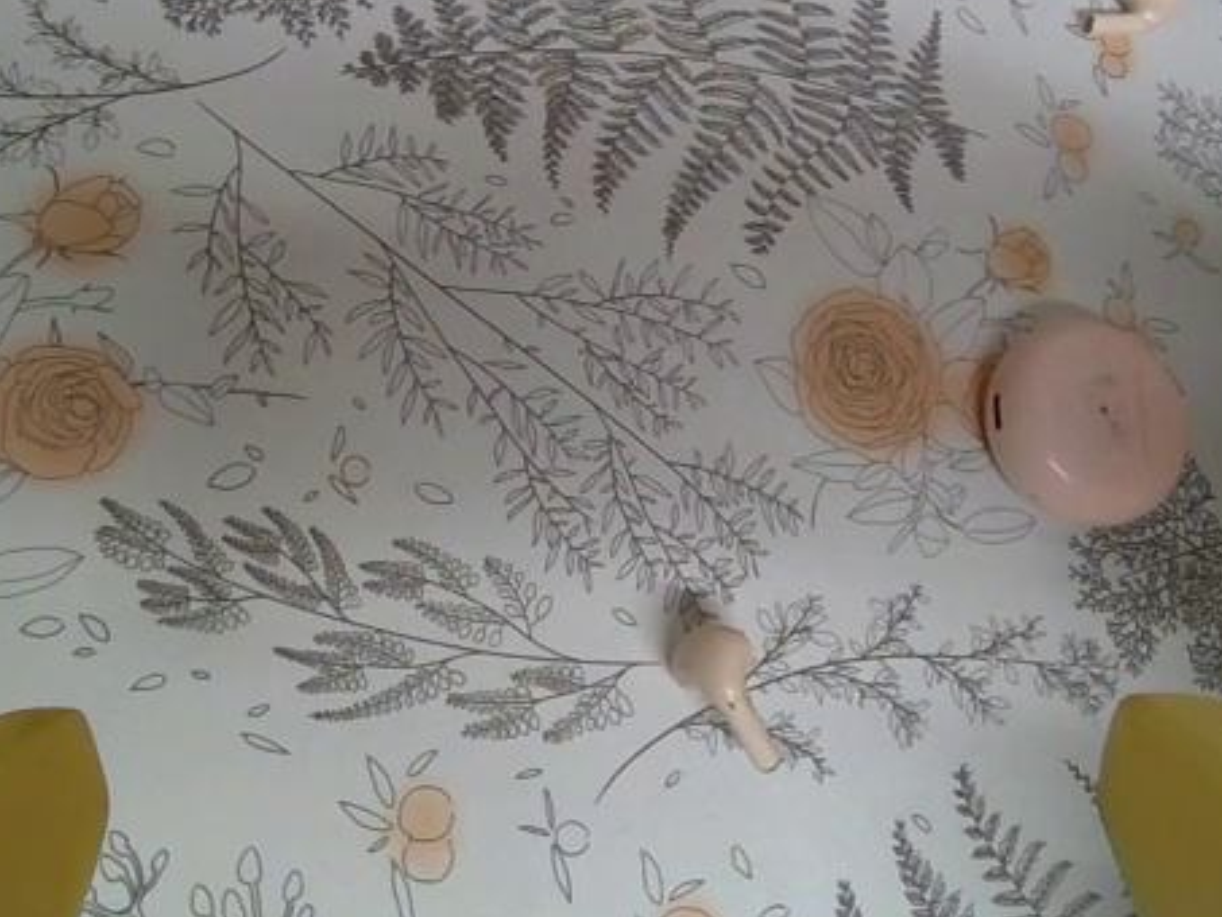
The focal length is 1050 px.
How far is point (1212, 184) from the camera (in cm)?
29.7
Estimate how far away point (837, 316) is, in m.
0.253
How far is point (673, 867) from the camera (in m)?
0.211
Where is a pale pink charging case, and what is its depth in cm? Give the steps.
Pixel: (1085, 405)
Opposite edges: (992, 373), (1180, 467)
Span in pixels = sqrt((1180 - 992)^2 + (467 - 373)^2) = 210 px
True span: about 4.9 cm
Depth = focal length * true span / span in pixels = 1050 * 4.9 / 210 = 24.5 cm
